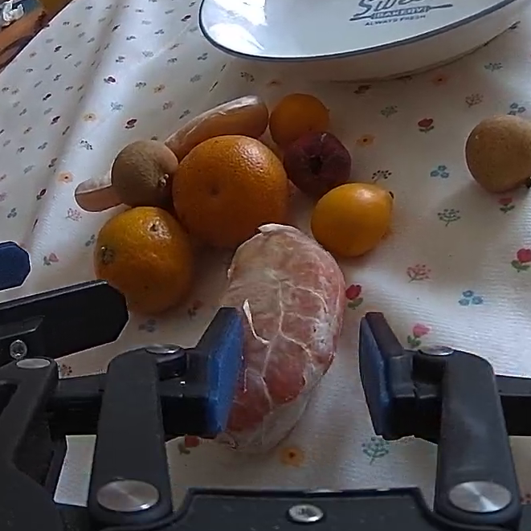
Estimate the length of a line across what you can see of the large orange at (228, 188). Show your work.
Physical span ≈ 4.3 cm
Edges: (177, 216), (280, 162)
Span in the image = √((280 − 177)² + (216 − 162)²) = 116 px
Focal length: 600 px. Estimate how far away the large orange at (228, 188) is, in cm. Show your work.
Distance = focal length × physical span ÷ span in the image = 600 × 4.3 ÷ 116 = 22.2 cm
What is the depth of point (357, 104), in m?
0.268
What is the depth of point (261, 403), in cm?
12.6
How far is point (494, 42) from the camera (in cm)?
26.6
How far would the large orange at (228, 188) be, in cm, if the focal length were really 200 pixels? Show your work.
Distance = focal length × physical span ÷ span in the image = 200 × 4.3 ÷ 116 = 7.4 cm
